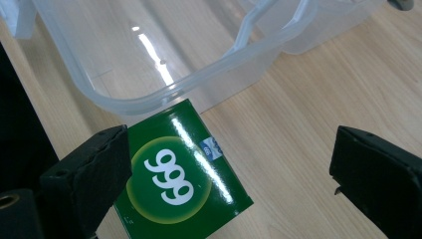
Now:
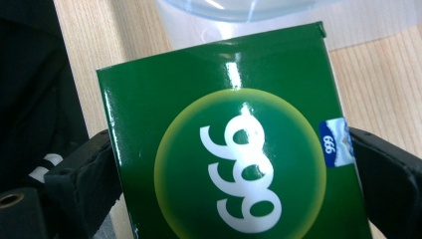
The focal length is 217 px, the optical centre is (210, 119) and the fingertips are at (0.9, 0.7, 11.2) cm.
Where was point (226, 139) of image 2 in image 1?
[157, 163]
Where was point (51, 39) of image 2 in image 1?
[36, 143]
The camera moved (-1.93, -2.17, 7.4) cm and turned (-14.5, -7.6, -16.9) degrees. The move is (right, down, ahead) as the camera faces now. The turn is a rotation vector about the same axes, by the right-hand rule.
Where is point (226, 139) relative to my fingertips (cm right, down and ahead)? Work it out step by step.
Same point in image 1: (157, 163)
Lens distortion: small
With the camera's turn undone = (157, 163) rotated by (14.5, 7.6, 16.9) degrees = (185, 95)
Shift in y = 95 - 139 = -44 px
Pixels from centre = 95 - 119 = -24 px
Depth = (focal length * move down - pixels from centre * move ahead) / shift = (217 * (-2.17) - (-24) * 7.4) / (-44) = (-470.89 - (-177.6)) / (-44) = -293.29 / (-44) = 6.7 cm
Right of the camera = (x - centre x) * depth / focal length = (226 - 210) * 6.7 / 217 = 0.5 cm
Down from the camera = (y - centre y) * depth / focal length = (139 - 119) * 6.7 / 217 = 0.6 cm
From the fingertips = (right, down, depth) - fingertips = (0.5, 0.6, 6.7) - (0.9, 0.7, 11.2) = (-0.4, -0.1, -4.5) cm
Between the fingers? maybe
